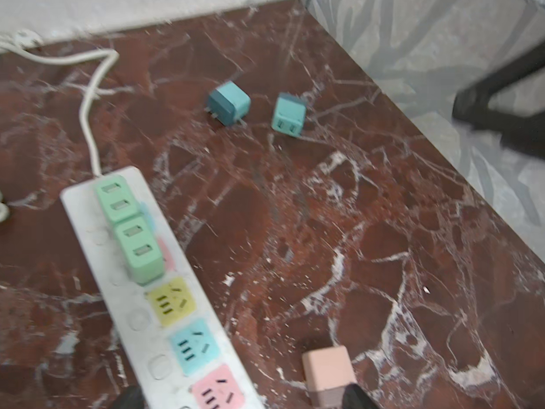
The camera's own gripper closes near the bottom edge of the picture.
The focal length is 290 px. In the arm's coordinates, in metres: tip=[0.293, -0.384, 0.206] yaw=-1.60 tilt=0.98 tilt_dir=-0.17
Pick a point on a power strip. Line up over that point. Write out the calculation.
Power strip: pixel (176, 330)
Spot straight below the gripper: (199, 405)
Offset right in the picture ~ -0.024 m
Offset up in the picture ~ 0.054 m
Picture right, in the arm's axes = (cos(yaw), sin(yaw)) = (cos(-1.60), sin(-1.60)) = (-0.029, -1.000)
Picture up, in the arm's axes = (-sin(yaw), cos(yaw)) = (1.000, -0.029)
Move = offset right * picture right + offset up * picture up = -0.024 * (-0.029, -1.000) + 0.054 * (1.000, -0.029) = (0.055, 0.022) m
New position = tip + move = (0.293, -0.384) + (0.055, 0.022) = (0.348, -0.362) m
Distance to move = sqrt(0.055**2 + 0.022**2) = 0.059 m
Lined up before the move (within 0.02 m)? 0.059 >= 0.02, so no
